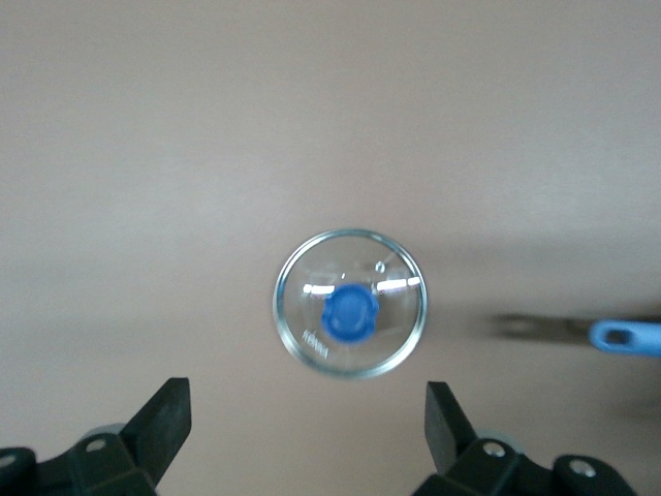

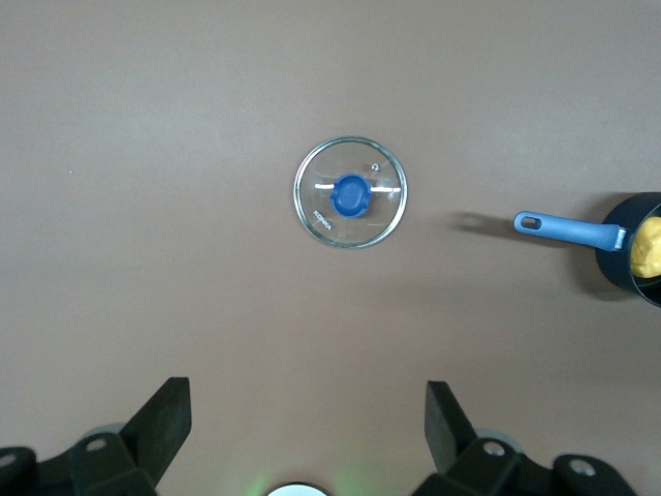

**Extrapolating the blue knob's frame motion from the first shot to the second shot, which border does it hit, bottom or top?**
top

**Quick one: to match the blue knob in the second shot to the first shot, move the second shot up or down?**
down

